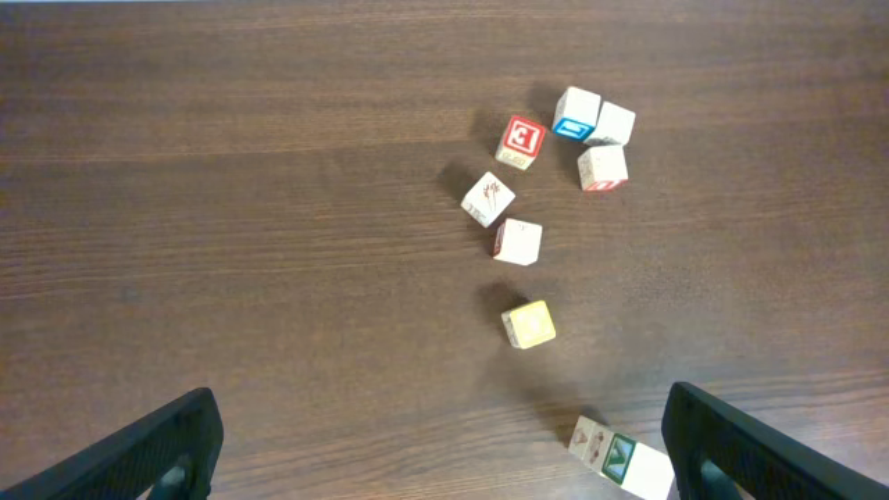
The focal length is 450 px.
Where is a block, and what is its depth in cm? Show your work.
Pixel: (517, 247)
Edge pixels: (496, 237), (539, 246)
Apparent size = sqrt((539 - 496)**2 + (246 - 237)**2) = 44 px
Actual size ~ 3.6 cm
Distance from the camera = focal length * actual size / apparent size = 450 * 3.6 / 44 = 36.8 cm
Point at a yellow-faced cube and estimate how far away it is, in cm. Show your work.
Pixel: (525, 320)
Edge pixels: (507, 332), (550, 318)
Apparent size = sqrt((550 - 507)**2 + (332 - 318)**2) = 45 px
Actual size ~ 3.6 cm
Distance from the camera = focal length * actual size / apparent size = 450 * 3.6 / 45 = 36.0 cm
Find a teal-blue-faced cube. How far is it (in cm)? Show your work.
Pixel: (575, 118)
Edge pixels: (558, 108), (596, 120)
Apparent size = sqrt((596 - 558)**2 + (120 - 108)**2) = 40 px
Actual size ~ 3.5 cm
Distance from the camera = focal length * actual size / apparent size = 450 * 3.5 / 40 = 39.4 cm
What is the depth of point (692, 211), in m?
0.424
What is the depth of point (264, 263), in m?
0.368
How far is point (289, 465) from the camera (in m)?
0.344
